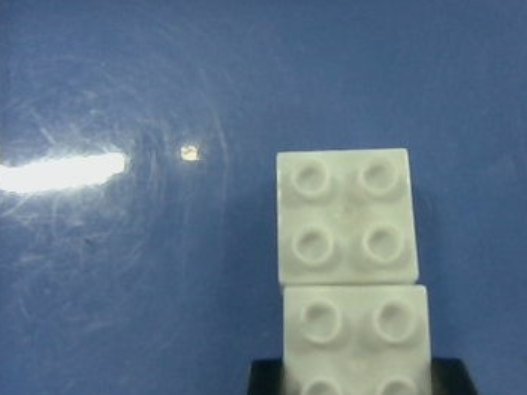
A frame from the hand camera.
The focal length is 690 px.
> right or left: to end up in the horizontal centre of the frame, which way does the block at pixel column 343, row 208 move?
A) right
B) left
B
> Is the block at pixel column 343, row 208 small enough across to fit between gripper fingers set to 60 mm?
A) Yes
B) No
A
